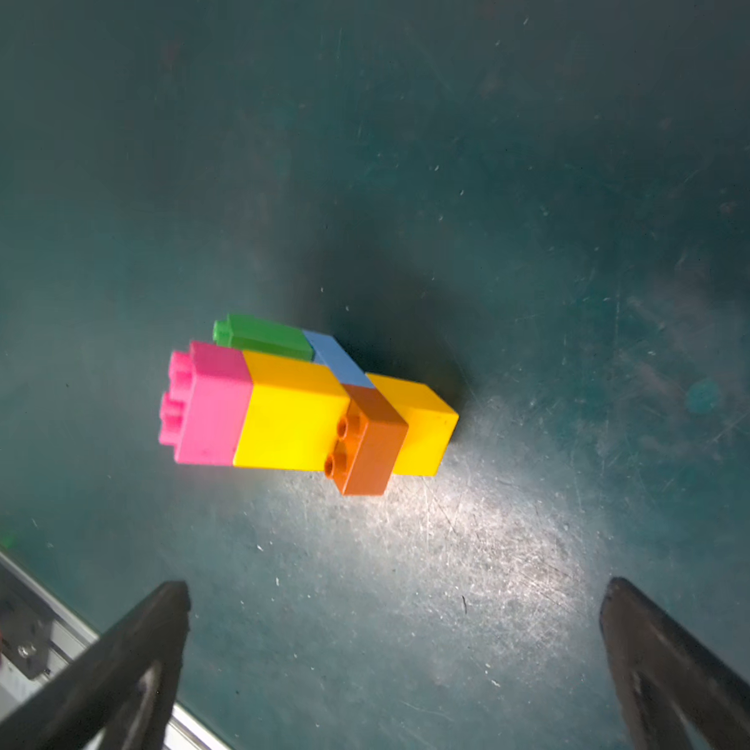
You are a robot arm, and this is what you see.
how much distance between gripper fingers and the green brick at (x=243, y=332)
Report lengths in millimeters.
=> roughly 127 mm
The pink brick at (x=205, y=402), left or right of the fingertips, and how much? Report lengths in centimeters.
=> left: 6.1 cm
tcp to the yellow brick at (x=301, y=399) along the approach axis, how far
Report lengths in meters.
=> roughly 0.074 m
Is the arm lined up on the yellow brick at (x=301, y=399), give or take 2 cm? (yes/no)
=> no
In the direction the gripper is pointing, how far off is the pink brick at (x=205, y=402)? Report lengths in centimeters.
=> roughly 6.1 cm
